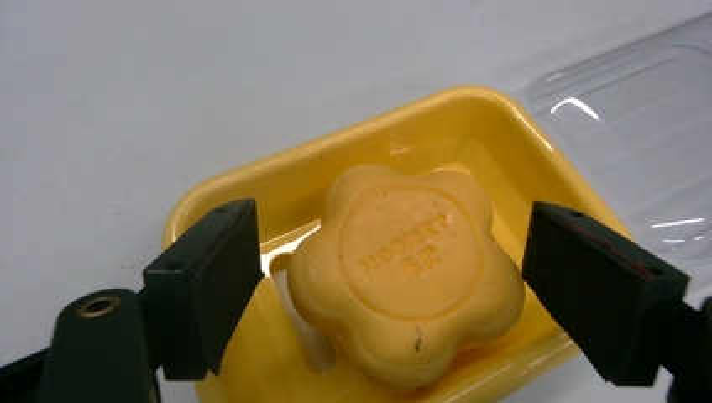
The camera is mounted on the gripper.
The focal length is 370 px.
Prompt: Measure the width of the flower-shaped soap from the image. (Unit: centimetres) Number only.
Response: 5.9

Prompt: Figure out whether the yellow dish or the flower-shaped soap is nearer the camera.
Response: flower-shaped soap

